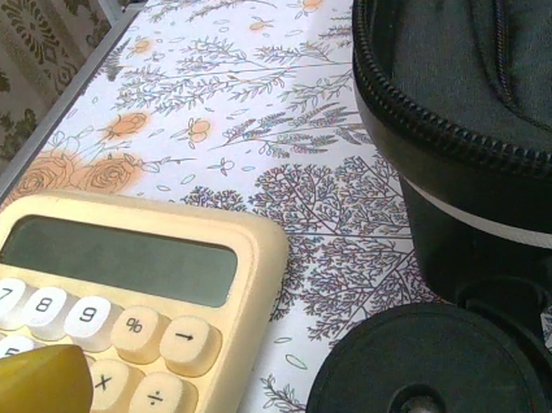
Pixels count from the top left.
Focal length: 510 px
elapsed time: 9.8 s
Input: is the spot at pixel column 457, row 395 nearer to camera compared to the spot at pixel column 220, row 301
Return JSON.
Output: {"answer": true}
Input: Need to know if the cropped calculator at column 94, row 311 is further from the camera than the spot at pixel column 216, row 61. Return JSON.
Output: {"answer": false}
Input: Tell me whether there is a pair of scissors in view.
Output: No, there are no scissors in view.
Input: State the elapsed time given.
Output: 9.8 s
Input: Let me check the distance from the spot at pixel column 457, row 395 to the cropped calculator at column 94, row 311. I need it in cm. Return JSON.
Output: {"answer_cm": 12.2}
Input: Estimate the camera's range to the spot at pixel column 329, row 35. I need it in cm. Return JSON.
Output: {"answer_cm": 30.5}
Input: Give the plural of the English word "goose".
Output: Geese
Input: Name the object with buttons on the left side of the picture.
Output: A calculator
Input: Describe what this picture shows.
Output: A cream calculator and a black zippered item with a round black part sit on a surface with a floral pattern, with a yellow tip poking in at the lower left.
